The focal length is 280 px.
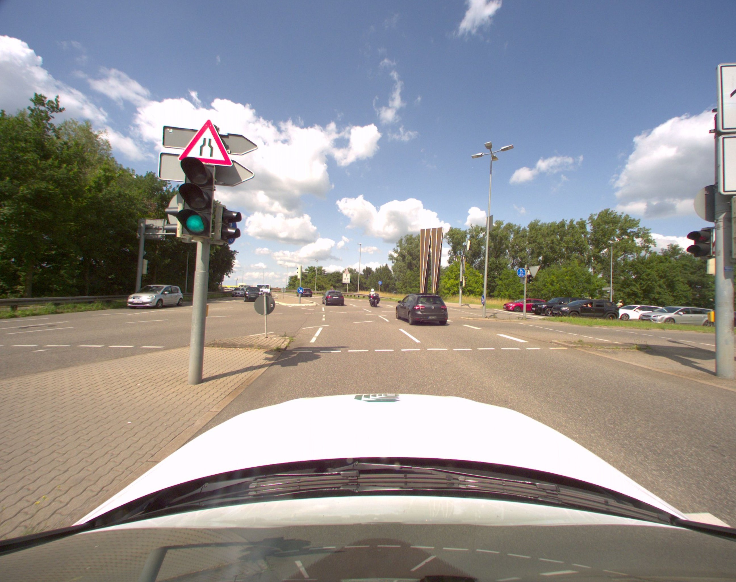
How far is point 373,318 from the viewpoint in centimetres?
1542

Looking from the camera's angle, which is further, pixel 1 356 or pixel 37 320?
pixel 37 320

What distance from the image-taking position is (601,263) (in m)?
69.8

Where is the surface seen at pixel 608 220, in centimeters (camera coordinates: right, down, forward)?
(6192, -1790, 7229)

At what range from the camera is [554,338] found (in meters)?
9.57

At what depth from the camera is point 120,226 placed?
1936 cm

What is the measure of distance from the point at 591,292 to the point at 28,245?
80.5 m

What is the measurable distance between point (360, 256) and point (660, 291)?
2328 inches

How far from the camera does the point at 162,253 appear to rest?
2939 centimetres

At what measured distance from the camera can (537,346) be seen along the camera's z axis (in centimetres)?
794

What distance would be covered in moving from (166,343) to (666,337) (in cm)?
1838

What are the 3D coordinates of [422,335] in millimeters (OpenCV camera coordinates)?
(1735, 1584, 9618)

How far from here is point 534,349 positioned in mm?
7441

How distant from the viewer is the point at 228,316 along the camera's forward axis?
14342 mm

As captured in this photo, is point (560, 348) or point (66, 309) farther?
point (66, 309)

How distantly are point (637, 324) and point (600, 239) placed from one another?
73697 mm

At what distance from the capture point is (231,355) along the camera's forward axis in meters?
6.11

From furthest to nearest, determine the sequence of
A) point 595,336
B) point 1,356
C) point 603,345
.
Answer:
point 595,336 → point 603,345 → point 1,356

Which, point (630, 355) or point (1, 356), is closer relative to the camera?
point (1, 356)

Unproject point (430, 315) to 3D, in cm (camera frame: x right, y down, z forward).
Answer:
(249, 109, 1186)

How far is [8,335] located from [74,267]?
16.1 metres

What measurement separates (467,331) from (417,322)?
86.8 inches

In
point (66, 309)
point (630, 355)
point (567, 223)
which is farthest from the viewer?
point (567, 223)
